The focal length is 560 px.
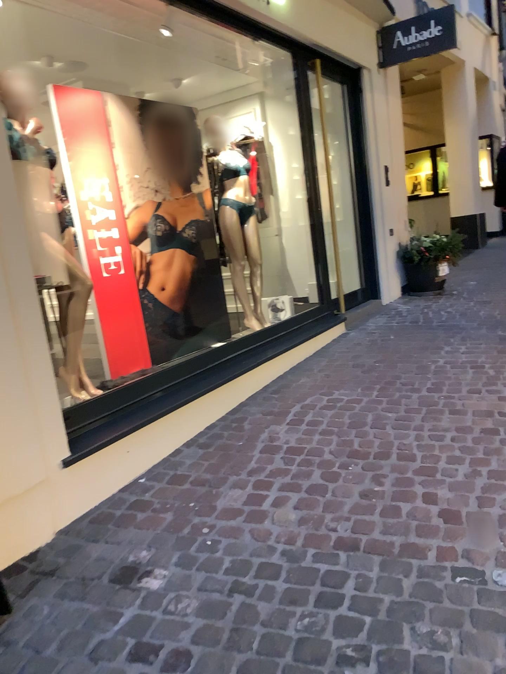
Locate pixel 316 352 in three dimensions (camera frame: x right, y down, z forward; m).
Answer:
(0.49, 0.18, 4.23)

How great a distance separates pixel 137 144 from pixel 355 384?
2153mm

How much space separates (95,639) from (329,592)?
2.32ft

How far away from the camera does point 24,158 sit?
2639 millimetres

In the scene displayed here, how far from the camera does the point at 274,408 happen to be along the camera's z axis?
10.8ft

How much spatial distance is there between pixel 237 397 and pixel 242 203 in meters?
1.79

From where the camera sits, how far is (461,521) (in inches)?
79.1

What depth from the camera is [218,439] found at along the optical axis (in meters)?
2.97

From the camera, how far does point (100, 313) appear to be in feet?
11.6

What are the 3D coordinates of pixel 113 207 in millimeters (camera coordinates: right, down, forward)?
(-890, -782, 3605)

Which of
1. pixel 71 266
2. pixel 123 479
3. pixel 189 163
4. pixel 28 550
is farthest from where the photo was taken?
pixel 189 163

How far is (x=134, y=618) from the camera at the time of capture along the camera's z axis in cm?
170

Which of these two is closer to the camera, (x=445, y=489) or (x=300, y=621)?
(x=300, y=621)

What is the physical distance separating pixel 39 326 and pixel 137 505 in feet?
2.82

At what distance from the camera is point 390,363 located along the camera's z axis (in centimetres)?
381

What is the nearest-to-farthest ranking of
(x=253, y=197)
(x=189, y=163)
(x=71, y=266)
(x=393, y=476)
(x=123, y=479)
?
(x=393, y=476) < (x=123, y=479) < (x=71, y=266) < (x=189, y=163) < (x=253, y=197)

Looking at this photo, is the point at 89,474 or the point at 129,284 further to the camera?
the point at 129,284

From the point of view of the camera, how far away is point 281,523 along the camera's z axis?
2.13 m

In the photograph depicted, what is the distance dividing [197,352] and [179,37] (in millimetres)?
2240

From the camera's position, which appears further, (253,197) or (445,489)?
(253,197)

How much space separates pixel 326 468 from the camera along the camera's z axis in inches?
98.9

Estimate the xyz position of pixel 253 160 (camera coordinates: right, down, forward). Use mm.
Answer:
(10, -1390, 4609)

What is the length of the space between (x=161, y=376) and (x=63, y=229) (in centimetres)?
97
